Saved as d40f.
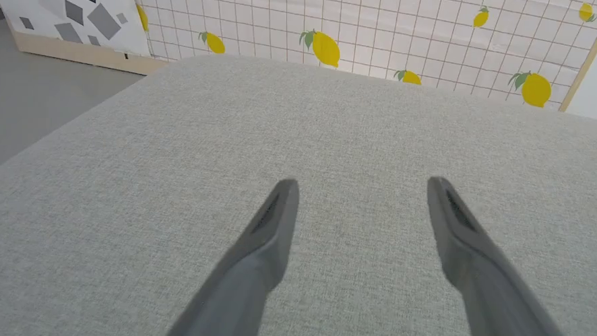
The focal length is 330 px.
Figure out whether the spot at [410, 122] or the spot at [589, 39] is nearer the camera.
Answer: spot at [410, 122]
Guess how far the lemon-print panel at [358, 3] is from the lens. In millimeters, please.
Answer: 819
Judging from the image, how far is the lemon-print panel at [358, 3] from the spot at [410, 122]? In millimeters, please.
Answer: 629
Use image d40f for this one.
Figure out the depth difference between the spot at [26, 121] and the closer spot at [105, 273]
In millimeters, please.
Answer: 794
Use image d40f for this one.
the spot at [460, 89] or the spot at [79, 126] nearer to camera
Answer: spot at [79, 126]
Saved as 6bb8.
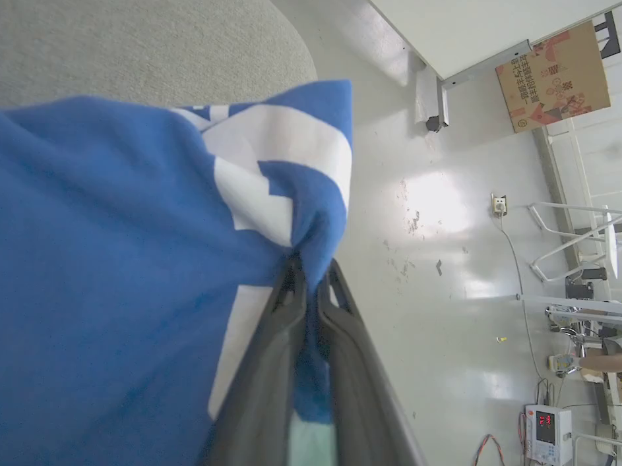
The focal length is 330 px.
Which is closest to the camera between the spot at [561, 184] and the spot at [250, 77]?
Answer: spot at [250, 77]
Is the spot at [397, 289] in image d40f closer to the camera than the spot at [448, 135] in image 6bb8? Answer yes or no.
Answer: yes
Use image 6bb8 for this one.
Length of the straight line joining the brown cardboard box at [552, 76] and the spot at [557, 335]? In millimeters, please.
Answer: 1730
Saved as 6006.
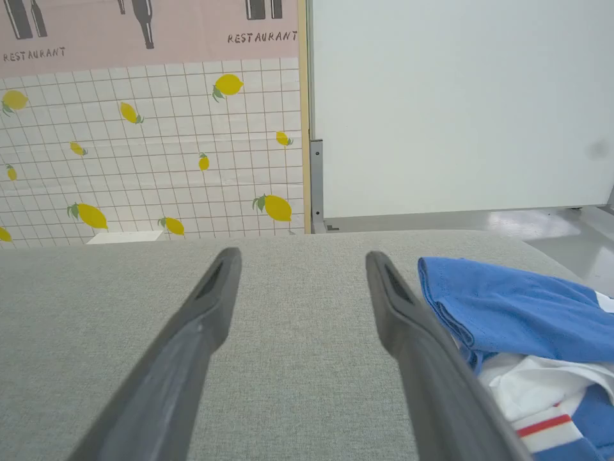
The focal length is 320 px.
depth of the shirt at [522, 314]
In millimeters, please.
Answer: 254
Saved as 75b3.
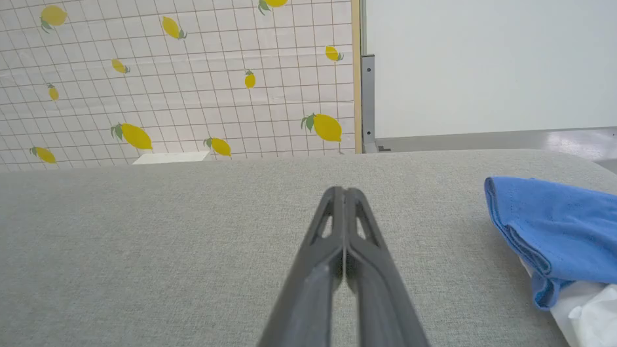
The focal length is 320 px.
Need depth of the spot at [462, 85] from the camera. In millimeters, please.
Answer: 1020
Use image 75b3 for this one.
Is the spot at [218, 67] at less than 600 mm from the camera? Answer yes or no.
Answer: no
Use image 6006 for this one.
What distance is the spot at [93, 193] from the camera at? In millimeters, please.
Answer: 927
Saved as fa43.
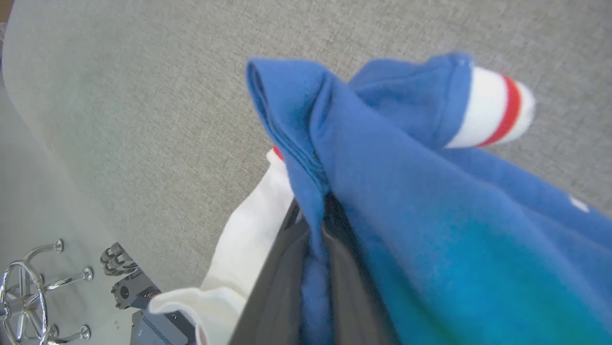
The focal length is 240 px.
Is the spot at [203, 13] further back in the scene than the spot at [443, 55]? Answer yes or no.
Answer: yes
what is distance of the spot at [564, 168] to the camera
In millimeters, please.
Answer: 83
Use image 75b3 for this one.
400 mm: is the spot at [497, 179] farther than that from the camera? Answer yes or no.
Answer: no
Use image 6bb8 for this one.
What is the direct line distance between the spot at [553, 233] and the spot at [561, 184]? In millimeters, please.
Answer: 508
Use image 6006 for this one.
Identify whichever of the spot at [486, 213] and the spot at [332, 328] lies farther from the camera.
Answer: spot at [486, 213]
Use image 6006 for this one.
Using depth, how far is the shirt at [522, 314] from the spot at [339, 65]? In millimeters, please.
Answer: 894
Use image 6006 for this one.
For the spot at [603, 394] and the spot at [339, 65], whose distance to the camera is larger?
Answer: spot at [339, 65]
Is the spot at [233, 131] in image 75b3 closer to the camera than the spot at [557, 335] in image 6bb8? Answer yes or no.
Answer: yes
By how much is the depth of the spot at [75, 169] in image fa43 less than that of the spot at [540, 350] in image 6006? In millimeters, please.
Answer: 34
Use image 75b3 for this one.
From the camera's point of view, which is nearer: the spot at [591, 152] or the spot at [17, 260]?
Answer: spot at [17, 260]
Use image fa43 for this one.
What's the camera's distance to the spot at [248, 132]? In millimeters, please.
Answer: 128
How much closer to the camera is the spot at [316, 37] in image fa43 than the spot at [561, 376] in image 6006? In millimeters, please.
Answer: 98
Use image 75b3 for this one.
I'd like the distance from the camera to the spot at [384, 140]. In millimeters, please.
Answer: 1149
